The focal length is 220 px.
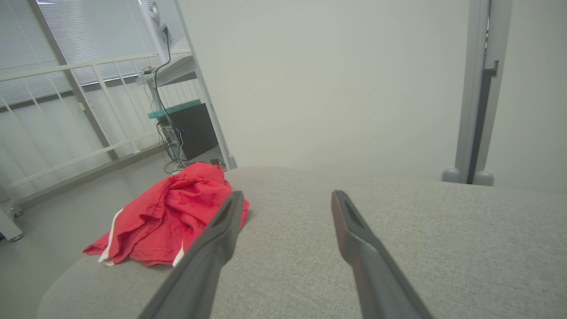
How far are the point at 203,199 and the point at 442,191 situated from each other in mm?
352

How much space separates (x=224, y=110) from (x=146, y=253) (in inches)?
33.00

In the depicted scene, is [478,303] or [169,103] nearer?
[478,303]

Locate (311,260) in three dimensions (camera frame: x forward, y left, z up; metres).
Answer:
(0.238, -0.030, -0.091)

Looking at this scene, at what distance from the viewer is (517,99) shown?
1.464 ft

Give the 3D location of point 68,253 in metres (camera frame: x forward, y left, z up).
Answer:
(1.931, 1.987, -0.700)

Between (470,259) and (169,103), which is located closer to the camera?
(470,259)

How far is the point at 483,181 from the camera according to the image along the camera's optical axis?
1.772 feet

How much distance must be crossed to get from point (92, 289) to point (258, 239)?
245 millimetres

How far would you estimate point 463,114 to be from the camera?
1.698 ft

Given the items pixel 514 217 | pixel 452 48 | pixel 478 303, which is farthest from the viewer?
pixel 452 48

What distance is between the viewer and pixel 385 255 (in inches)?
2.76

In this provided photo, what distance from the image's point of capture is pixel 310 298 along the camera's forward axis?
200 millimetres

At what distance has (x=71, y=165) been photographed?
6.497 feet

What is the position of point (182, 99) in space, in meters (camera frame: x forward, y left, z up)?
(2.432, 1.135, 0.874)

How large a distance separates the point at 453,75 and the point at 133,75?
2809mm

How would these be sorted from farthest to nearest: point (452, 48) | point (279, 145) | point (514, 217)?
point (279, 145) → point (452, 48) → point (514, 217)

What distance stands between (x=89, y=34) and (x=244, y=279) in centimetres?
281.5

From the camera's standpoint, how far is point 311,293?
0.671 feet

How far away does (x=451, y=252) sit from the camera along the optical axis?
0.686 ft

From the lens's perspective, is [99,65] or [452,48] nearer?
[452,48]

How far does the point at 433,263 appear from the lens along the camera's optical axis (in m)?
0.20

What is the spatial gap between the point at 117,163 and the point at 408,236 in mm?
2705
